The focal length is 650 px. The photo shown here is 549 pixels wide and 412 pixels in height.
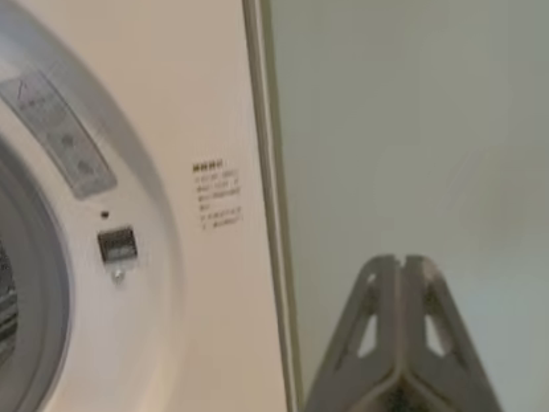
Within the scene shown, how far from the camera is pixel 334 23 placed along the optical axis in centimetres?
41.2

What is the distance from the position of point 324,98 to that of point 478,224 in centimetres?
18.5

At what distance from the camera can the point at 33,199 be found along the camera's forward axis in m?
0.412

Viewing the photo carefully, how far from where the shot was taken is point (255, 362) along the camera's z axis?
49.4 cm

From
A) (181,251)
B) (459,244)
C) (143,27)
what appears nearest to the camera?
(143,27)

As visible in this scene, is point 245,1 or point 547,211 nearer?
point 245,1

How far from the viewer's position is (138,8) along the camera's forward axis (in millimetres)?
370

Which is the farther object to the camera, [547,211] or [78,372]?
[547,211]

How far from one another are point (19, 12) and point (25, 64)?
3.0 cm

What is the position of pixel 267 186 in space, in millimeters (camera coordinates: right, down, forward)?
(-3, -13, 443)

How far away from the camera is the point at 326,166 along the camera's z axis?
45.0 cm

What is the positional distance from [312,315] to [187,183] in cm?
14.9

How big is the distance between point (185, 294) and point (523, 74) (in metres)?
0.298

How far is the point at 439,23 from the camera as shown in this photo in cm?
43.7

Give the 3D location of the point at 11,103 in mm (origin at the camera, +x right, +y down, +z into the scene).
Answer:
(-142, -56, 386)

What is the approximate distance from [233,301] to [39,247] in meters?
0.127

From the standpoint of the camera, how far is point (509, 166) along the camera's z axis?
20.12 inches

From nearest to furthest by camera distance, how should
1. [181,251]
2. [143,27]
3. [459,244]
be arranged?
[143,27] → [181,251] → [459,244]

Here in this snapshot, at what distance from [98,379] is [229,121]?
203 millimetres

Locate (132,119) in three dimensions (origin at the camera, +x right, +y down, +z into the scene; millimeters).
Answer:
(-79, -49, 395)

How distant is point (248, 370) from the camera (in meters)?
0.494

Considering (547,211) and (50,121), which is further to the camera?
(547,211)

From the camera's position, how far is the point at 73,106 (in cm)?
39.6
